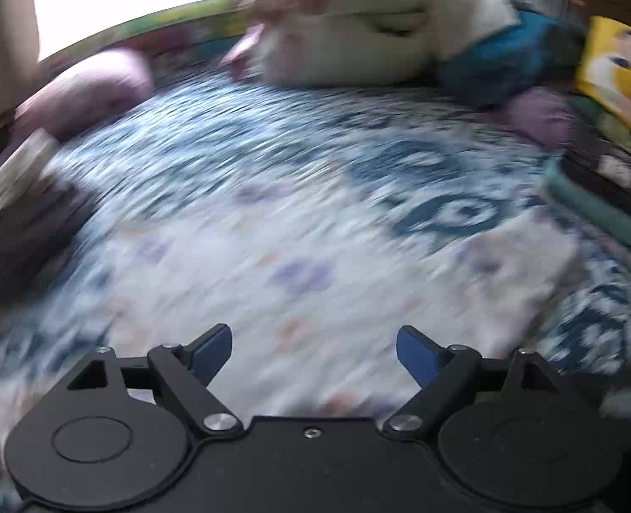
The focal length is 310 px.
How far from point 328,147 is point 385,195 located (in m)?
0.17

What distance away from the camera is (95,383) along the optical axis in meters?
0.07

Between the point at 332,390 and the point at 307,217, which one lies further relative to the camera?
the point at 307,217

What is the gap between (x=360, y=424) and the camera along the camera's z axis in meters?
0.06

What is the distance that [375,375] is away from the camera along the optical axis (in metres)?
0.22

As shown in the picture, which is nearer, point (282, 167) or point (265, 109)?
point (282, 167)

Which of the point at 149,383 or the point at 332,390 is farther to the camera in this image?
the point at 332,390

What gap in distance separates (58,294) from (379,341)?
395 mm

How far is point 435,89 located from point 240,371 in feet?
3.04

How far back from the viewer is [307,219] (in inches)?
14.23

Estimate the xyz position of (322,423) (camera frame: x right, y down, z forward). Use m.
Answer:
(0.002, 0.036, 0.061)

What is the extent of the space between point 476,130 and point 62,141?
1.40 metres

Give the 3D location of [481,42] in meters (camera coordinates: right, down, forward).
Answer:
(0.464, -0.595, 0.636)

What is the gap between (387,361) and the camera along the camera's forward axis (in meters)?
0.23

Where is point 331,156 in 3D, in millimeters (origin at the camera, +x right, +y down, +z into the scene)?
(26, -164, 501)

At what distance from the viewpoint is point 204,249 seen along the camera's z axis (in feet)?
1.09

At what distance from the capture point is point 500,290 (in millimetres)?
253

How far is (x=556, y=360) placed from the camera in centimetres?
21.2

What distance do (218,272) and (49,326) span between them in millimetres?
236

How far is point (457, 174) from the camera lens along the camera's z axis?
0.44m

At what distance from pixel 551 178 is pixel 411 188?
8.38 inches

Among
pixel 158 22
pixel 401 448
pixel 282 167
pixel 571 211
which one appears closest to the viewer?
pixel 401 448

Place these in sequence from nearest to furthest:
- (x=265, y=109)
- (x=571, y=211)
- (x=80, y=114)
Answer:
1. (x=571, y=211)
2. (x=265, y=109)
3. (x=80, y=114)
